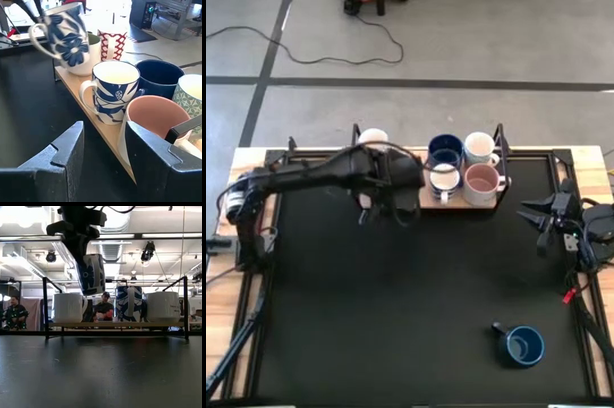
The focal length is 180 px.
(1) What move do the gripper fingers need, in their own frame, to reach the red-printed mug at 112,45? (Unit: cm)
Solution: 4.4 centimeters to the right; 2.5 centimeters up; 38.4 centimeters forward
